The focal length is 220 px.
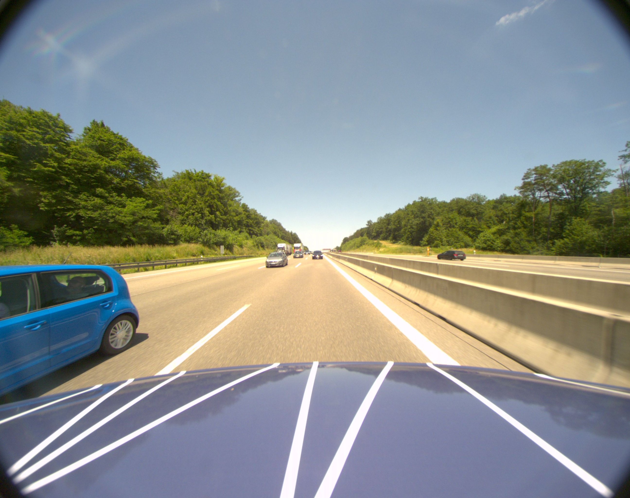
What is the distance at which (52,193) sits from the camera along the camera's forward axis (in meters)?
25.0

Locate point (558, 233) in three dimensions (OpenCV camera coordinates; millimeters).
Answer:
(58515, -4386, 53321)

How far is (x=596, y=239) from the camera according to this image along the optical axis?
40527mm

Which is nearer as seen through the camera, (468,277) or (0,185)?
(468,277)

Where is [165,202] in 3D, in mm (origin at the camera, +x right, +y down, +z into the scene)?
(-26827, -8775, 39476)

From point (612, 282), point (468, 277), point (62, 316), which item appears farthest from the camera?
point (612, 282)

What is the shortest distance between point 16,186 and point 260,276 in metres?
30.8

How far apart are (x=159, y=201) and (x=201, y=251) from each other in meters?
10.7

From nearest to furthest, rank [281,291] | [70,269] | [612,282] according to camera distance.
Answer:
[281,291] < [612,282] < [70,269]

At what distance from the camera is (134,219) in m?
30.5

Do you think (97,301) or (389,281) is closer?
(97,301)

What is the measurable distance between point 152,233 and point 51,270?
20.1 m

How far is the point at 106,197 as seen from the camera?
28622 millimetres

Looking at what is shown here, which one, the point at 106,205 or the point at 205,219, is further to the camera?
the point at 205,219

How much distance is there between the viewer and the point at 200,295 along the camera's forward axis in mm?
8746

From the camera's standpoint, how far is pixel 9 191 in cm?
2311

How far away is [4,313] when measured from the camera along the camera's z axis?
2769 millimetres

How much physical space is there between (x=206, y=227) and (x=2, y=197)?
93.8 feet

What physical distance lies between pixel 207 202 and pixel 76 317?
62825 millimetres

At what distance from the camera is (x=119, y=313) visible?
3.53 meters

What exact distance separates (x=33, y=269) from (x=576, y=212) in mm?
81361

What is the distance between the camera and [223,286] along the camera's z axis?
10.9m

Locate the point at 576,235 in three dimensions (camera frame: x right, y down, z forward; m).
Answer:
(48.28, -2.92, 41.07)
